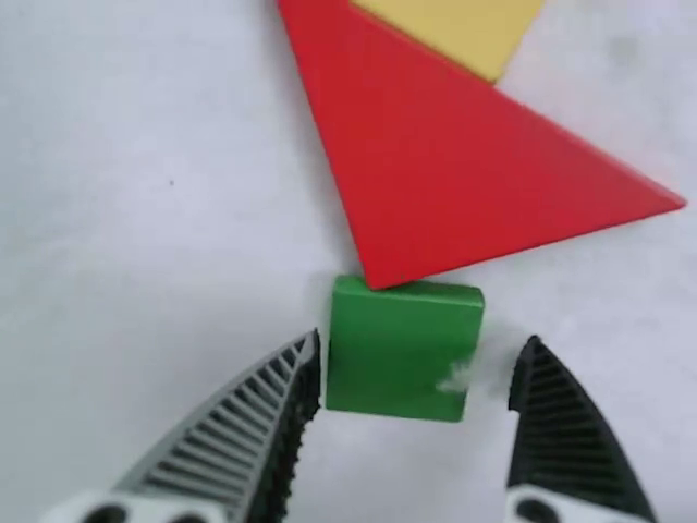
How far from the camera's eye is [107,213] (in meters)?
0.114

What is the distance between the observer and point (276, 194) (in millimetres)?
110

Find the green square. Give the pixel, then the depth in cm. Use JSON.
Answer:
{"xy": [402, 347], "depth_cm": 11.9}

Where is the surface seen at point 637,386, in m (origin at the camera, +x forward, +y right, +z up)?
(0.128, 0.077, -0.034)

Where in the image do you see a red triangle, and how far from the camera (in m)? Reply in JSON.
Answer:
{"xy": [457, 153], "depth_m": 0.099}

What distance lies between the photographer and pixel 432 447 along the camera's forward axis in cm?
13.7

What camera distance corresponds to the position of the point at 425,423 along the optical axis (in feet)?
0.440

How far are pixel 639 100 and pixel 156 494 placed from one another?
115 millimetres

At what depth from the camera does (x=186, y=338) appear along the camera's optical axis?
0.415ft

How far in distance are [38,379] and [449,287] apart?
11.3 cm

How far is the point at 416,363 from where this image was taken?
0.394 feet

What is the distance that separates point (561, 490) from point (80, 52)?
0.398 feet

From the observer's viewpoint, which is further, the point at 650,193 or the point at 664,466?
the point at 664,466

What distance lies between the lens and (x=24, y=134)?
10.7 cm

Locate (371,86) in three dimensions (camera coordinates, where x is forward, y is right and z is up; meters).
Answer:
(0.095, 0.007, 0.032)

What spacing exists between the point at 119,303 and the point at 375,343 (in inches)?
2.53

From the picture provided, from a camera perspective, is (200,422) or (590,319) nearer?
(200,422)

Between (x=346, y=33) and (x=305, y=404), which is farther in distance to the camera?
(x=305, y=404)

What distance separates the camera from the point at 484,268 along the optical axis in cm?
11.5
